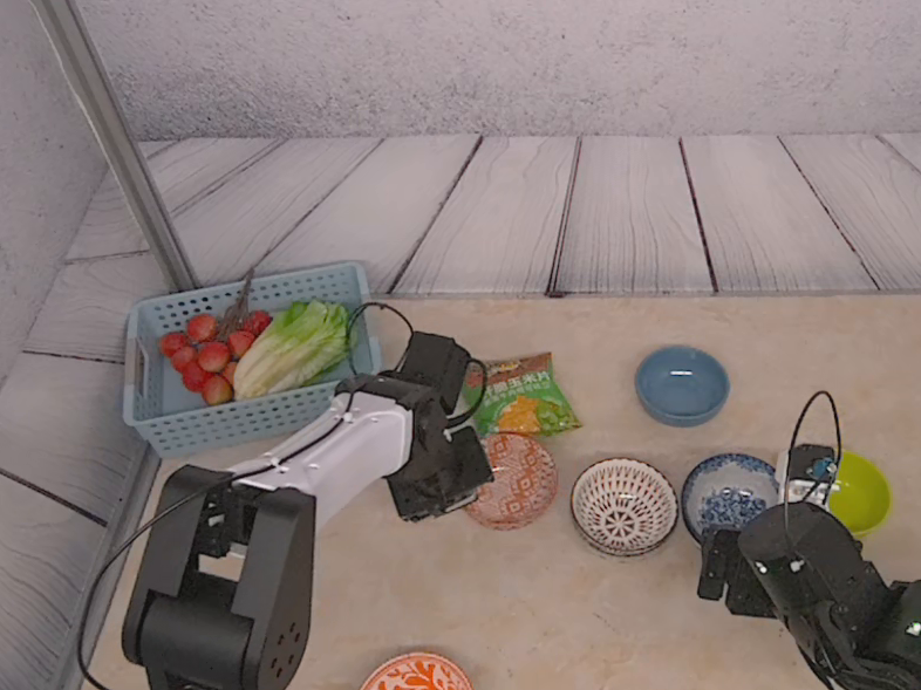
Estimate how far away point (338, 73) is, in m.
1.019
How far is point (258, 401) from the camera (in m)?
1.043
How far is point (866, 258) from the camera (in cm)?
123.5
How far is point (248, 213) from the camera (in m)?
1.170
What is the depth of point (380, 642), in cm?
91.7
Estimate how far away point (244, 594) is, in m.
0.516
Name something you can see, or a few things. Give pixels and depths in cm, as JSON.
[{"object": "plain blue bowl", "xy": [681, 386], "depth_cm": 111.3}, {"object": "red cherry tomatoes bunch", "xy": [203, 355], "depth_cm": 112.2}]
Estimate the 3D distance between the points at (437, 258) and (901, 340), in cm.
64.2
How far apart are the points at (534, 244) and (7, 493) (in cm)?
67.4
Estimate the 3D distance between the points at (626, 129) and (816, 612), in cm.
65.6
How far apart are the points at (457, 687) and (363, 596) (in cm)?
16.9
